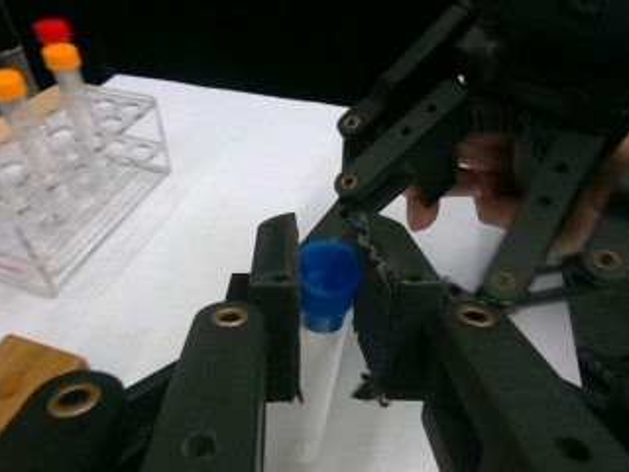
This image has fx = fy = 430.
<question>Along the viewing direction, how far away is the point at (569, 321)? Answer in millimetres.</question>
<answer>280</answer>
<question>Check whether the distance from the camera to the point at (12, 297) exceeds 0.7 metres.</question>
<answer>No.</answer>
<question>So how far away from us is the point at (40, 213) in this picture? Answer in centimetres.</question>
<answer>25.1</answer>
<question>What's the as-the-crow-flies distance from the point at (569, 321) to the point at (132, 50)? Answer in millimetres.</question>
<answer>1176</answer>
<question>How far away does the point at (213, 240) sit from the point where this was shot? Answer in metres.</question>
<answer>0.320</answer>
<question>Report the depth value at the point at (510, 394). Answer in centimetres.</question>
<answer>5.2</answer>
